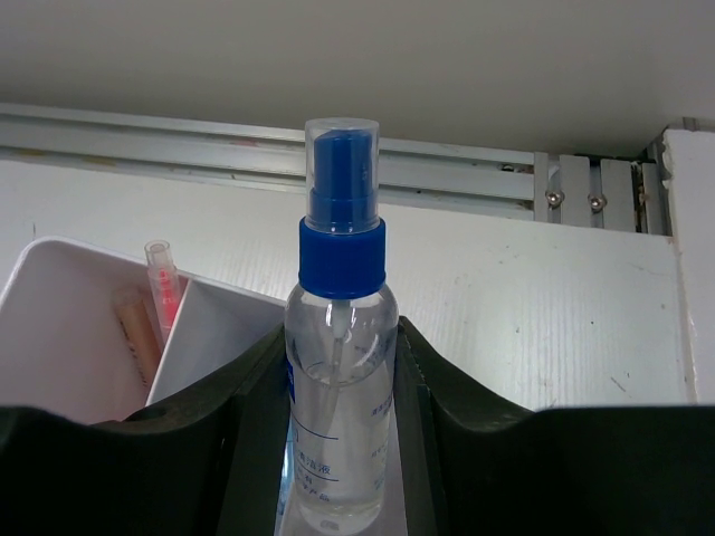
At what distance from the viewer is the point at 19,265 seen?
0.140m

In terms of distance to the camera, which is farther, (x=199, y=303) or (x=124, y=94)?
(x=124, y=94)

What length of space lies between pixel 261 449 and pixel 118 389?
0.130 meters

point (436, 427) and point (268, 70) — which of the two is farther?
point (268, 70)

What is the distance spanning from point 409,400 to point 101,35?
331 mm

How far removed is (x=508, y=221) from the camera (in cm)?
28.8

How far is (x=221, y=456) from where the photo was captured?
6.9 centimetres

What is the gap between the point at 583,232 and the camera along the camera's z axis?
284mm

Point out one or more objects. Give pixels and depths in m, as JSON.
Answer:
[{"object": "red pen", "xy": [162, 295], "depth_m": 0.153}, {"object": "blue-capped bottle", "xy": [340, 336], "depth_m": 0.117}]

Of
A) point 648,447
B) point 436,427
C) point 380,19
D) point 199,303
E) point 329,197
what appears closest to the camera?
point 648,447

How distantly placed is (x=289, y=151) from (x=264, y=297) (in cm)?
19.7

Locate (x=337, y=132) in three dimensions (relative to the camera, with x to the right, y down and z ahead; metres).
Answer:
(-0.005, -0.033, 0.104)

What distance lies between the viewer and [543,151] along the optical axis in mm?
335

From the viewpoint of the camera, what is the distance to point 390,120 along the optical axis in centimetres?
33.0

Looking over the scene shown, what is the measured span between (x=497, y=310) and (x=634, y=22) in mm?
175

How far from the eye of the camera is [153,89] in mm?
336

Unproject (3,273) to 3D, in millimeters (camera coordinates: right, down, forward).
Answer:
(-236, 1, 290)

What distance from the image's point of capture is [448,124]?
1.068 ft
